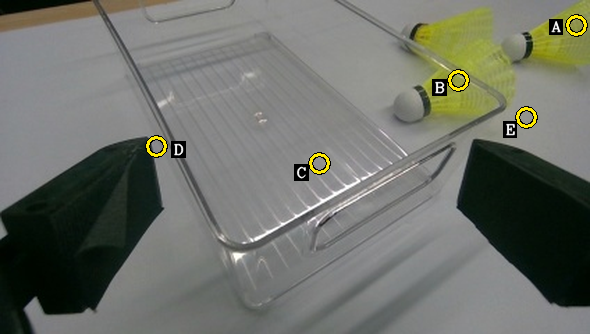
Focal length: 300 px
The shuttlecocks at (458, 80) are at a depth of 9 in.
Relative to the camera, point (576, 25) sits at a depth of 12 in.
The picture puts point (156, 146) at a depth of 9 in.
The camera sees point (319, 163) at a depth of 9 in.
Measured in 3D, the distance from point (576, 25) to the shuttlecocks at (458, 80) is 7 in.
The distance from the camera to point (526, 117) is 11 in.
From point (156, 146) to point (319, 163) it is 5 in.
